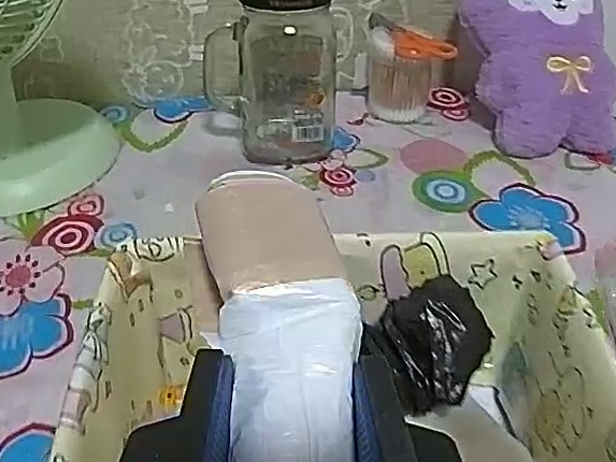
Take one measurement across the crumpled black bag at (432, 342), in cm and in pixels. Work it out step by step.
Actual size ~ 5.0 cm
Edge pixels: (403, 295), (465, 397)
Apparent size = sqrt((465 - 403)**2 + (397 - 295)**2) = 119 px
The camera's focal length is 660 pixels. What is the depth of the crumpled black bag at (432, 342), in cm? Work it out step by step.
Distance = focal length * actual size / apparent size = 660 * 5.0 / 119 = 27.7 cm
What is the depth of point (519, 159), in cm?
52.7
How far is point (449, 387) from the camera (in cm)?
25.5
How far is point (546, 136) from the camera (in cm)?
51.5
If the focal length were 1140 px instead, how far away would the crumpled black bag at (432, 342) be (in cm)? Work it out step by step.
Distance = focal length * actual size / apparent size = 1140 * 5.0 / 119 = 47.9 cm
